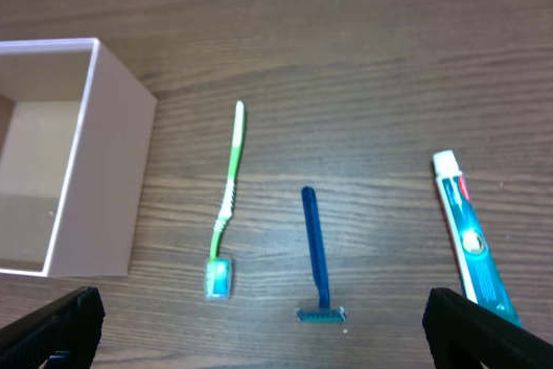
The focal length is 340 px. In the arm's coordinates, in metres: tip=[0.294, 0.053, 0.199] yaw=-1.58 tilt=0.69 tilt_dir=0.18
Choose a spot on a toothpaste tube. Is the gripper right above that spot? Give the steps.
Toothpaste tube: at (471, 243)
Going straight down, the gripper lands at: (295, 283)
Error right in the image ≈ 0.139 m
Error up in the image ≈ 0.032 m
Image right, in the arm's axes = (cos(yaw), sin(yaw)) = (cos(-1.58), sin(-1.58)) = (-0.009, -1.000)
Image up, in the arm's axes = (-sin(yaw), cos(yaw)) = (1.000, -0.009)
Move = error right × image right + error up × image up = 0.139 × (-0.009, -1.000) + 0.032 × (1.000, -0.009) = (0.031, -0.139) m
New position = tip + move = (0.294, 0.053) + (0.031, -0.139) = (0.325, -0.086) m
Length of the move = √(0.031² + (-0.139)²) = 0.142 m
Lined up (within 0.02 m)? 0.142 ≥ 0.02, so no
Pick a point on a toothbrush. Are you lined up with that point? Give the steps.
Toothbrush: at (228, 201)
Going straight down, the gripper lands at: (295, 283)
Error right in the image ≈ -0.060 m
Error up in the image ≈ 0.072 m
Image right, in the arm's axes = (cos(yaw), sin(yaw)) = (cos(-1.58), sin(-1.58)) = (-0.009, -1.000)
Image up, in the arm's axes = (-sin(yaw), cos(yaw)) = (1.000, -0.009)
Move = error right × image right + error up × image up = -0.060 × (-0.009, -1.000) + 0.072 × (1.000, -0.009) = (0.073, 0.059) m
New position = tip + move = (0.294, 0.053) + (0.073, 0.059) = (0.367, 0.112) m
Length of the move = √(0.073² + 0.059²) = 0.094 m
Lined up (within 0.02 m)? 0.094 ≥ 0.02, so no
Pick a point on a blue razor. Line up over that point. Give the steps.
Blue razor: at (316, 257)
Going straight down, the gripper lands at: (295, 283)
Error right in the image ≈ 0.019 m
Error up in the image ≈ 0.021 m
Image right, in the arm's axes = (cos(yaw), sin(yaw)) = (cos(-1.58), sin(-1.58)) = (-0.009, -1.000)
Image up, in the arm's axes = (-sin(yaw), cos(yaw)) = (1.000, -0.009)
Move = error right × image right + error up × image up = 0.019 × (-0.009, -1.000) + 0.021 × (1.000, -0.009) = (0.021, -0.019) m
New position = tip + move = (0.294, 0.053) + (0.021, -0.019) = (0.315, 0.034) m
Length of the move = √(0.021² + (-0.019)²) = 0.028 m
Lined up before the move (within 0.02 m)? 0.028 ≥ 0.02, so no
